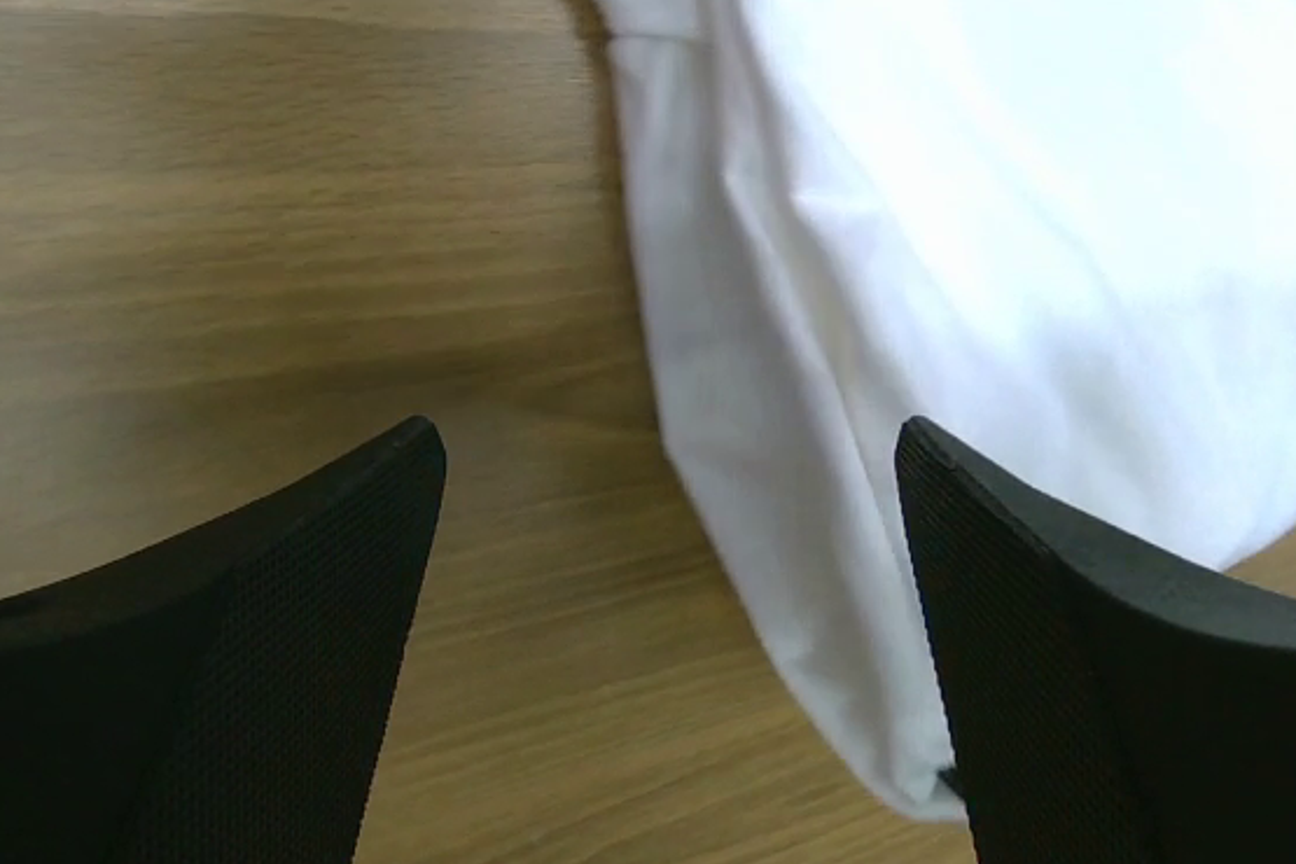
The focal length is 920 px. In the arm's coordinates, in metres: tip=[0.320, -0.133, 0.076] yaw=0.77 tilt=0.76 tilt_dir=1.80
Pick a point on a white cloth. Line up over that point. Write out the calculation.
White cloth: at (1014, 94)
Spot straight below the gripper: (551, 348)
Offset right in the picture ≈ 0.110 m
Offset up in the picture ≈ 0.055 m
Picture right, in the arm's axes = (cos(yaw), sin(yaw)) = (cos(0.77), sin(0.77)) = (0.718, 0.696)
Picture up, in the arm's axes = (-sin(yaw), cos(yaw)) = (-0.696, 0.718)
Move = offset right · picture right + offset up · picture up = 0.110 · (0.718, 0.696) + 0.055 · (-0.696, 0.718) = (0.041, 0.116) m
Target = tip + move = (0.320, -0.133) + (0.041, 0.116) = (0.361, -0.017) m
Distance to move = √(0.041² + 0.116²) = 0.123 m
Lined up before moving (within 0.02 m)? 0.123 ≥ 0.02, so no
